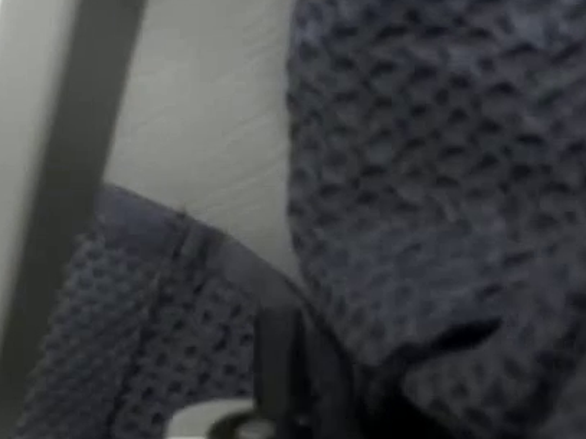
From the lens, the grey tray seen at (9, 182) is about 17.1 cm away.
Relative to the camera, point (45, 52) sits at a depth of 16.4 cm.
The camera is separated from point (180, 52) by 17.9 cm.
The segment joining point (147, 218) and the grey tray seen at (9, 182) has a length of 2.6 cm.
